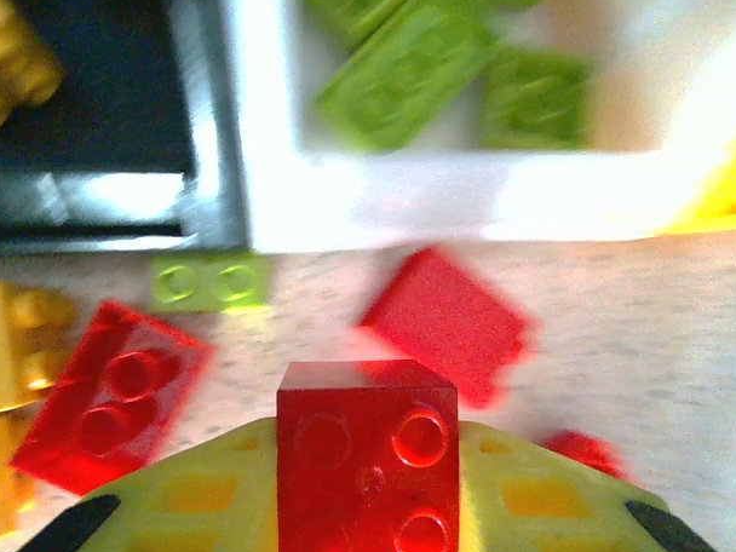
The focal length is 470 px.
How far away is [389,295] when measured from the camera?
5.29 inches

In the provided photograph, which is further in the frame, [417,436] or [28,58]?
[28,58]

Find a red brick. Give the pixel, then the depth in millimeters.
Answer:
(367, 469), 77 millimeters

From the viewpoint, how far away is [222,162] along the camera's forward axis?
0.341ft

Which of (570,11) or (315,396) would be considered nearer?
(315,396)

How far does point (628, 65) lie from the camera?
0.449 ft

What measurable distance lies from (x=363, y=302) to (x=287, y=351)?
0.030 meters

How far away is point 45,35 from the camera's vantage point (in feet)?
0.476

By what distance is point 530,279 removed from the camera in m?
0.169

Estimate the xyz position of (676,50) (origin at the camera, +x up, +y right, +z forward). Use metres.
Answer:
(0.058, 0.079, 0.121)

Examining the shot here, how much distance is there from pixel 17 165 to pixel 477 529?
118mm

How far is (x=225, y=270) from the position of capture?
5.14 inches

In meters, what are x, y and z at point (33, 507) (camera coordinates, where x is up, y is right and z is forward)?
(-0.068, -0.099, 0.137)

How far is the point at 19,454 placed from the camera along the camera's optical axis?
0.118m

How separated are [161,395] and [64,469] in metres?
0.029

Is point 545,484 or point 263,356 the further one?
point 263,356

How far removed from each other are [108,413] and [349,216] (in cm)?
8.2

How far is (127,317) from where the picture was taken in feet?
0.411
